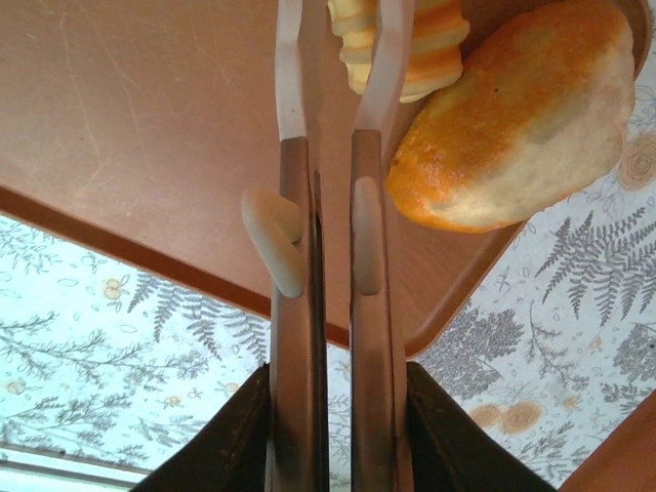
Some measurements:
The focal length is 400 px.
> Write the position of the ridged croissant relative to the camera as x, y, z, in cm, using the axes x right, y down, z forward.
(5.3, -9.4, 18.8)
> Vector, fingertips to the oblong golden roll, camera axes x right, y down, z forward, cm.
(8.4, -9.2, 8.0)
